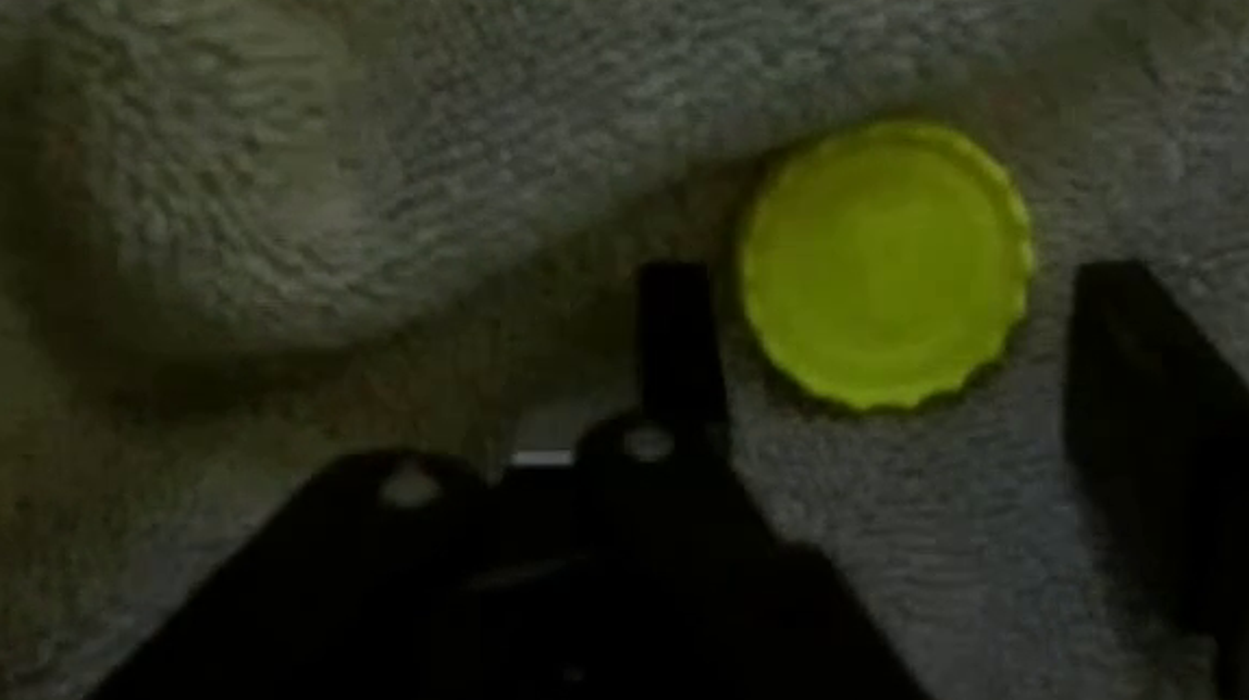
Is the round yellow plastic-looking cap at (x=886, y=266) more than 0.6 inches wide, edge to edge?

Yes

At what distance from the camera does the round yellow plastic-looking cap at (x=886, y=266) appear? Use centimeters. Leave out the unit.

16.3

